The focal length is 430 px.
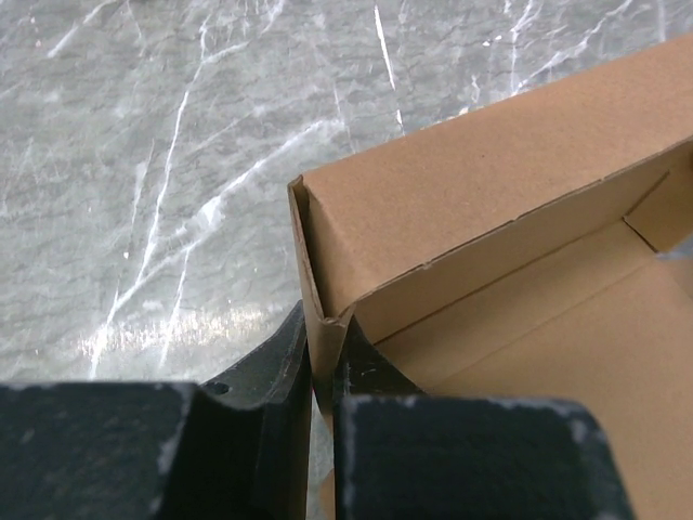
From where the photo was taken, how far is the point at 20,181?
215 millimetres

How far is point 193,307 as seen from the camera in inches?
8.25

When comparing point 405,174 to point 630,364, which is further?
point 630,364

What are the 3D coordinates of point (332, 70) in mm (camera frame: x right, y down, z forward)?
(-7, -116, 255)

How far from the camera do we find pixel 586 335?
0.220 m

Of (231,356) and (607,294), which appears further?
(607,294)

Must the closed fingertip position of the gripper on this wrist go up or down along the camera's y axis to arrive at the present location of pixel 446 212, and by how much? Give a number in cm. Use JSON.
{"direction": "up", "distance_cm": 3.0}

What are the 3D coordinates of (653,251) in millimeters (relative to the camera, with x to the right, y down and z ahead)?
(174, -6, 236)

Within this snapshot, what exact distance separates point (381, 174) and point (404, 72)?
18.0 centimetres

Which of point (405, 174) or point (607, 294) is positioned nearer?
point (405, 174)

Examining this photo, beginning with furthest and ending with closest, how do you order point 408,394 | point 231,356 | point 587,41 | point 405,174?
1. point 587,41
2. point 231,356
3. point 405,174
4. point 408,394

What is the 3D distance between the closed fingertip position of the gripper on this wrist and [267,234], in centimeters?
8.8

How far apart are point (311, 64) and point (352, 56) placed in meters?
0.026

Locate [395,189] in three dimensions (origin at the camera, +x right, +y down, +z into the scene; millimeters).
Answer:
(13, -19, 107)

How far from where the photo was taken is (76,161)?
0.221 meters

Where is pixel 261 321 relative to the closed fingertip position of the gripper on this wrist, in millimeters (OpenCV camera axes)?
(-36, 11, 63)

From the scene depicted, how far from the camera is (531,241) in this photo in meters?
0.199

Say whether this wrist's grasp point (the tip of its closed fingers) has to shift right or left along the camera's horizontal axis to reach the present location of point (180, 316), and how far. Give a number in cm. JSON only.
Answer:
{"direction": "left", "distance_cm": 7.5}

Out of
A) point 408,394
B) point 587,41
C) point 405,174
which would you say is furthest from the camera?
point 587,41

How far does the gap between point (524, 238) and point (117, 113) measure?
0.222 m

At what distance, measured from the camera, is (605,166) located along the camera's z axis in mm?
109

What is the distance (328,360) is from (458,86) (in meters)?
0.217

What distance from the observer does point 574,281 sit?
22.9 centimetres

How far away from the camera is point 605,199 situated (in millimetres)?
199

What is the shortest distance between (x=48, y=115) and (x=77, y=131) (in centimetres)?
1.8

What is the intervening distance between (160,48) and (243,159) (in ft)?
0.283

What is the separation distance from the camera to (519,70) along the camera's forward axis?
27.2 cm
